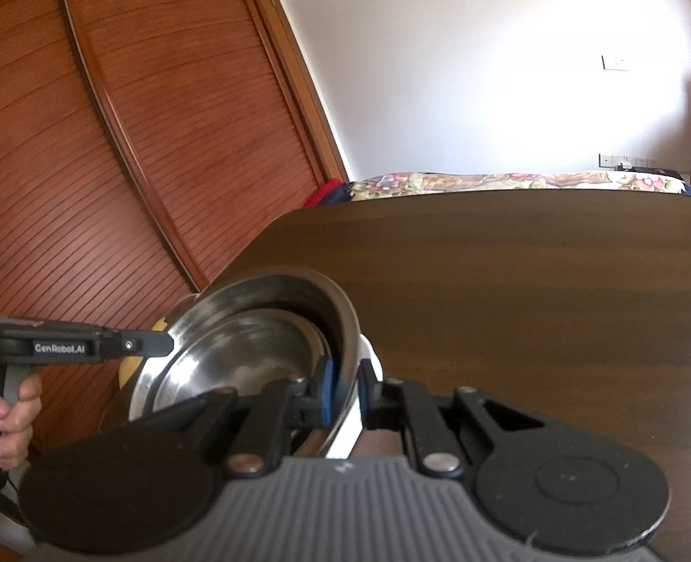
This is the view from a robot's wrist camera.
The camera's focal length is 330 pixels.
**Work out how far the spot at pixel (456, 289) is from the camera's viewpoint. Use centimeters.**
Roughly 24.1 centimeters.

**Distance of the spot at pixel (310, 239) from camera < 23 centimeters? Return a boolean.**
False

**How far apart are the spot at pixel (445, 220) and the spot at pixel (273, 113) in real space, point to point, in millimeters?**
Roughly 1030 millimeters.

